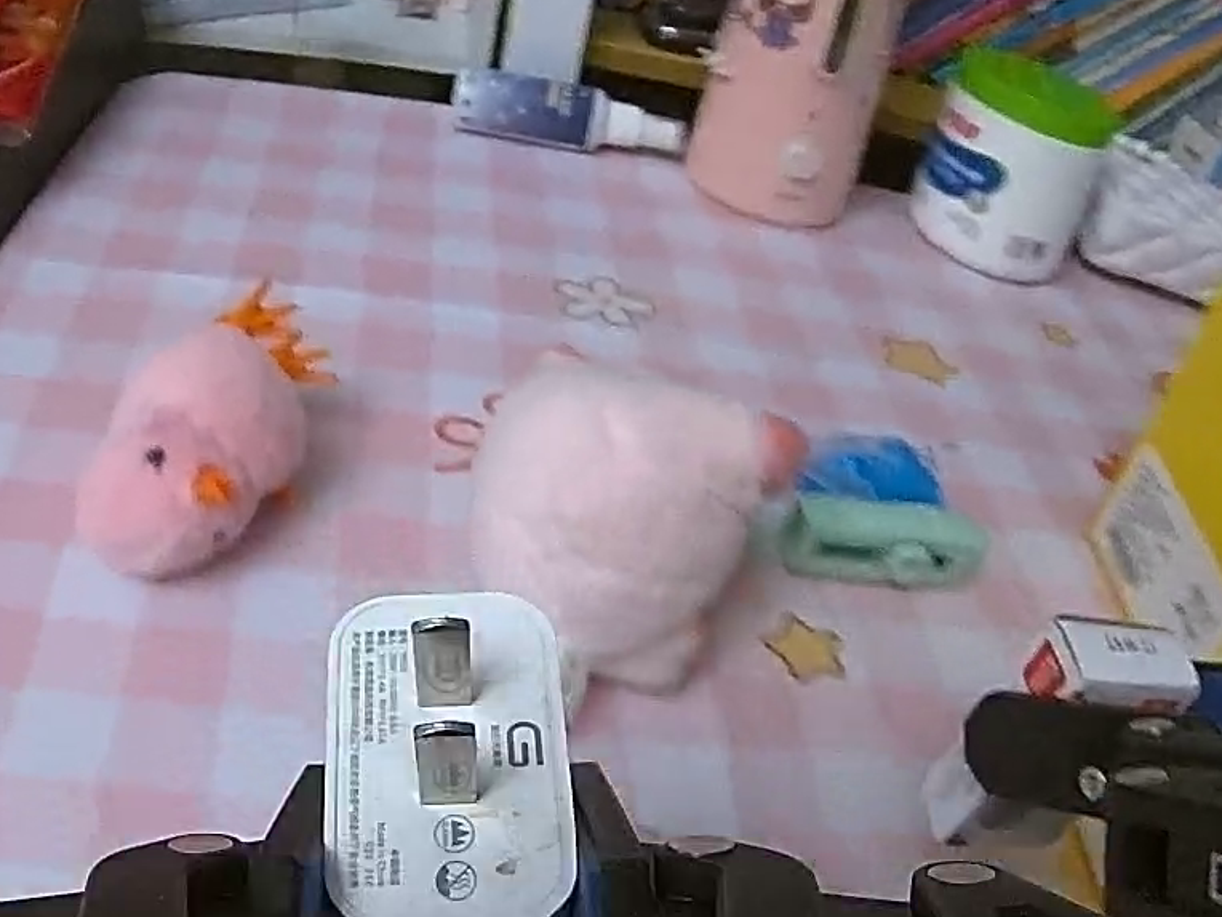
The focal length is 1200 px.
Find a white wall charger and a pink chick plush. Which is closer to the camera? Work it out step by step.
White wall charger: at (451, 810), depth ~ 11.8 cm
Pink chick plush: at (203, 458), depth ~ 31.7 cm
Comparison: 11.8 < 31.7
Closer to the camera: white wall charger
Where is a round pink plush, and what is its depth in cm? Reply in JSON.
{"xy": [619, 506], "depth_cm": 28.9}
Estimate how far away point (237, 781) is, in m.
0.287
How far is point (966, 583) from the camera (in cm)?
38.8
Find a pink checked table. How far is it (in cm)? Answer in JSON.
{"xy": [395, 202], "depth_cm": 53.0}
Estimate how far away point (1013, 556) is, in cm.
40.5
